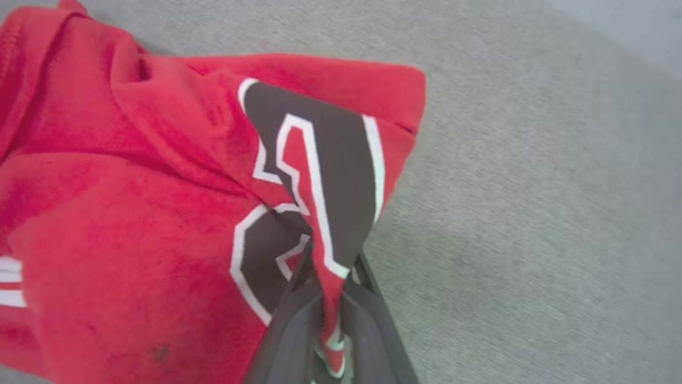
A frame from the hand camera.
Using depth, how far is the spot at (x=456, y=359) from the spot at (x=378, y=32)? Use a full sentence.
Between the spot at (x=456, y=359) and the spot at (x=378, y=32), the distance is 7.5 inches.
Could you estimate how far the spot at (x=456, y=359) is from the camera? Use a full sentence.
The spot at (x=456, y=359) appears at a camera distance of 6.0 inches.
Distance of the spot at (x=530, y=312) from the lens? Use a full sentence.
Along the camera's viewing axis, the spot at (x=530, y=312) is 6.4 inches out.
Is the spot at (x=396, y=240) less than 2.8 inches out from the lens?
No.
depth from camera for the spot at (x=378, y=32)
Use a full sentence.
The spot at (x=378, y=32) sits 7.6 inches from the camera.
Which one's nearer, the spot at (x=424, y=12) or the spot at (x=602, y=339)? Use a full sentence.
Looking at the spot at (x=424, y=12) and the spot at (x=602, y=339), what sits nearer the lens is the spot at (x=602, y=339).
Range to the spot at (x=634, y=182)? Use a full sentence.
Along the camera's viewing axis, the spot at (x=634, y=182) is 7.7 inches out.
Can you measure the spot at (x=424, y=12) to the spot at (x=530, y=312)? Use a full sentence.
Between the spot at (x=424, y=12) and the spot at (x=530, y=312), the distance is 7.5 inches.
